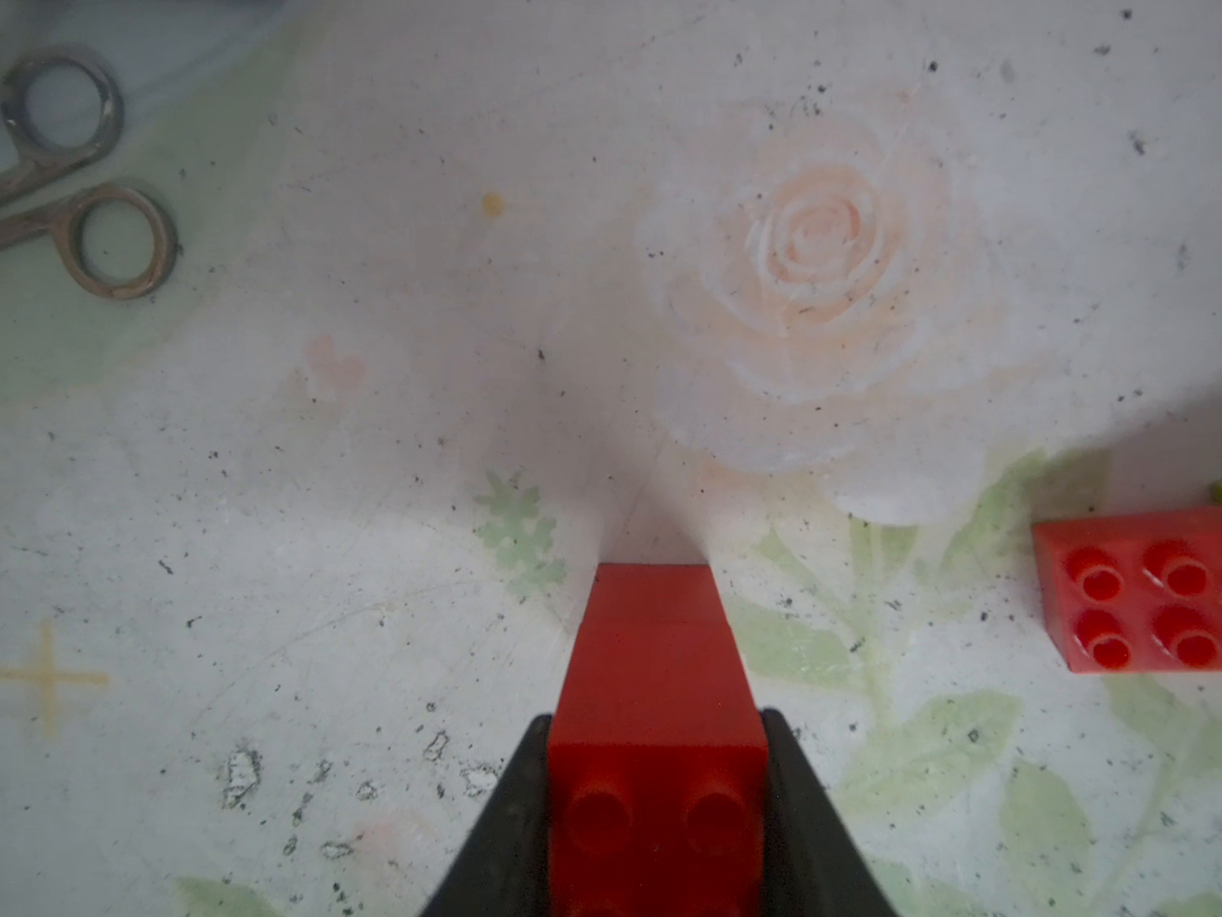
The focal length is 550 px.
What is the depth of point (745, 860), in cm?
7.6
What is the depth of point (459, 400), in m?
0.15
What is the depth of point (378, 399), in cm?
14.9
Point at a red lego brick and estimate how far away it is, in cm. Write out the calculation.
Position in the image: (657, 747)
Edges: (547, 753), (767, 753)
Apparent size = 767 − 547 = 220 px
Actual size ≈ 3.0 cm
Depth = focal length × actual size ÷ apparent size = 550 × 3.0 ÷ 220 = 7.5 cm
